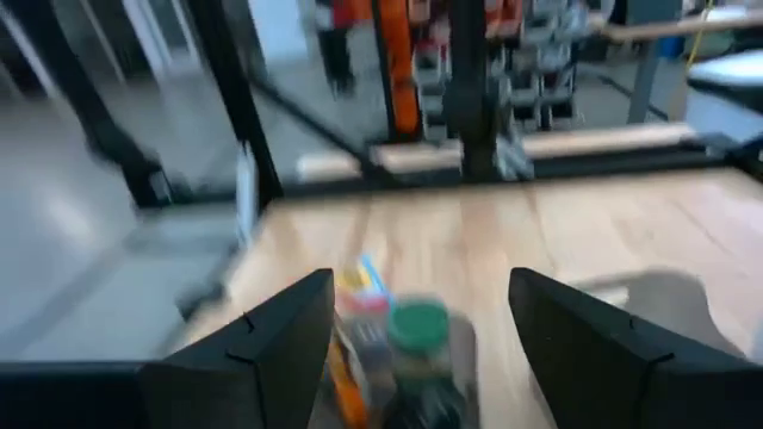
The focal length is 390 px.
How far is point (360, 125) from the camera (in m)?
3.307
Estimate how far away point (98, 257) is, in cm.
224.3
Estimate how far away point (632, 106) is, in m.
2.344
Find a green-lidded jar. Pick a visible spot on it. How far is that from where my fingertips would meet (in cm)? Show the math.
Where the fingertips would meet: pixel (420, 282), depth ≈ 10.9 cm
Green-lidded jar: pixel (417, 321), depth ≈ 26.1 cm
Forward = object depth − fingertip depth = 26.1 − 10.9 = 15.2 cm
Right of the fingertips ≈ 1.3 cm
Down from the fingertips ≈ 5.2 cm
Total distance = √(forward² + right² + down²) = √(15.2² + 1.3² + 5.2²) = 16.1 cm
